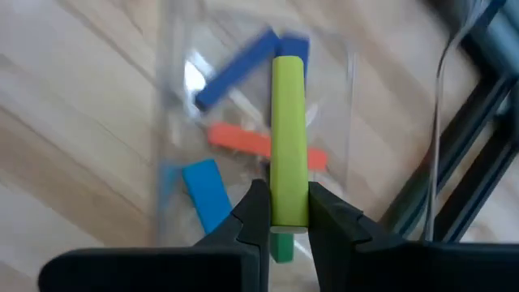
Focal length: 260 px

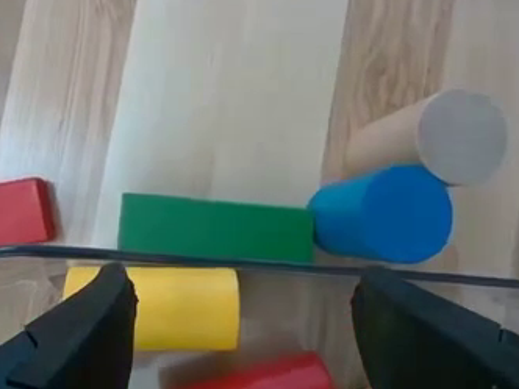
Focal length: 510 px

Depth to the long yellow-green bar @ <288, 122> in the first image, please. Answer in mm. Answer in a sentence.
Measured from the camera, the long yellow-green bar @ <288, 122> in the first image is 108 millimeters away.
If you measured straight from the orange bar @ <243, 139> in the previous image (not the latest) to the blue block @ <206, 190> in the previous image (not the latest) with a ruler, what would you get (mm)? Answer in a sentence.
Taking depth into account, the orange bar @ <243, 139> in the previous image (not the latest) and the blue block @ <206, 190> in the previous image (not the latest) are 46 millimeters apart.
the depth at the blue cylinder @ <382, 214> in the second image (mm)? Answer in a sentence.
Along the camera's viewing axis, the blue cylinder @ <382, 214> in the second image is 155 millimeters out.
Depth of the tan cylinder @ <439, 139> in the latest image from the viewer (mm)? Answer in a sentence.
The camera sees the tan cylinder @ <439, 139> in the latest image at a depth of 161 millimeters.
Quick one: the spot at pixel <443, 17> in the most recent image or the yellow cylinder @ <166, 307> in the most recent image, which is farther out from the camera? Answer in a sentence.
In terms of distance to the camera, between the yellow cylinder @ <166, 307> in the most recent image and the spot at pixel <443, 17> in the most recent image the larger belongs to the spot at pixel <443, 17> in the most recent image.
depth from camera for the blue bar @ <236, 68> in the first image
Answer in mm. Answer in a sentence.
The camera is separated from the blue bar @ <236, 68> in the first image by 189 millimeters.
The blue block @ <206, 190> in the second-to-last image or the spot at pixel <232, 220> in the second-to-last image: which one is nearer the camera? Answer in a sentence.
Measured from the camera, the closer of the blue block @ <206, 190> in the second-to-last image and the spot at pixel <232, 220> in the second-to-last image is the spot at pixel <232, 220> in the second-to-last image.
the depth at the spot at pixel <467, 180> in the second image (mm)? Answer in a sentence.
The z-distance from the camera to the spot at pixel <467, 180> in the second image is 161 millimeters.
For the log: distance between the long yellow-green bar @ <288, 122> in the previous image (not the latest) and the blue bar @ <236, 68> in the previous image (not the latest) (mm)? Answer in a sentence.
As the crow flies, the long yellow-green bar @ <288, 122> in the previous image (not the latest) to the blue bar @ <236, 68> in the previous image (not the latest) is 97 millimeters.
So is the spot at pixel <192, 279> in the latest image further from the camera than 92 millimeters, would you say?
yes
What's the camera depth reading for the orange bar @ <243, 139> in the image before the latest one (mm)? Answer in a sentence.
Along the camera's viewing axis, the orange bar @ <243, 139> in the image before the latest one is 186 millimeters out.
